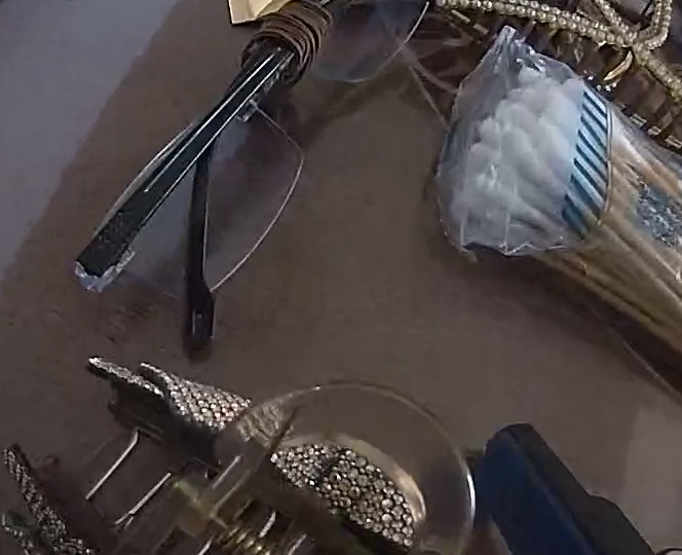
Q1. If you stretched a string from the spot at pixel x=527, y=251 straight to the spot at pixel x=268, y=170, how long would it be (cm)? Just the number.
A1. 6.2

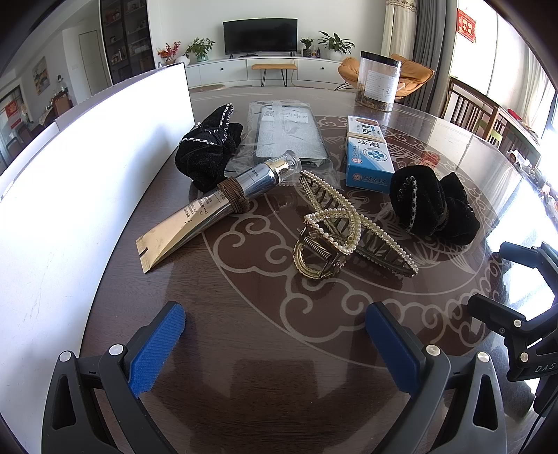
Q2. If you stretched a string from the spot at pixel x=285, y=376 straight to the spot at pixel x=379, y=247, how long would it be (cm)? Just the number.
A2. 10.0

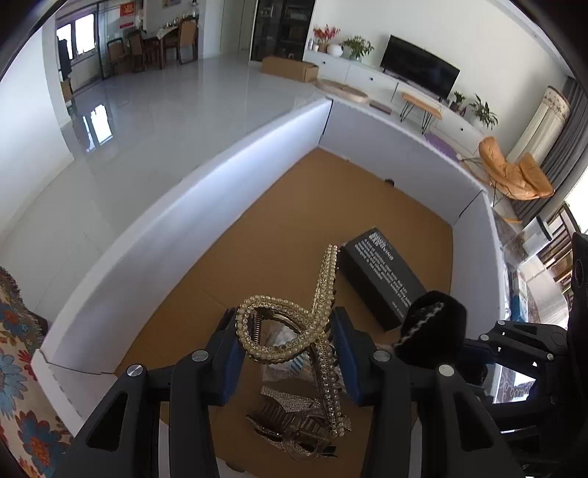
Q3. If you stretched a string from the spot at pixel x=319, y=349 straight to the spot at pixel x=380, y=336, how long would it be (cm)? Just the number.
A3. 15.9

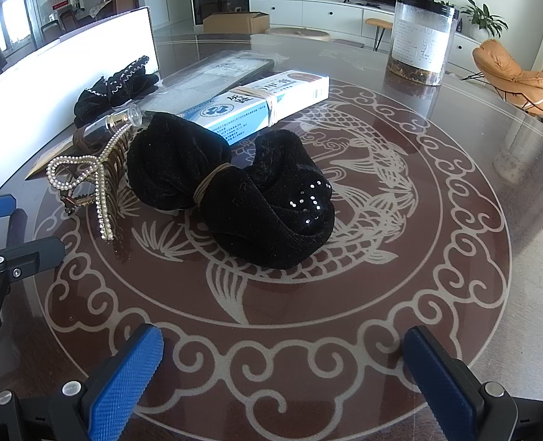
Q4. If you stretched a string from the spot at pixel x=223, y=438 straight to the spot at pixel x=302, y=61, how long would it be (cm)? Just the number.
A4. 39.0

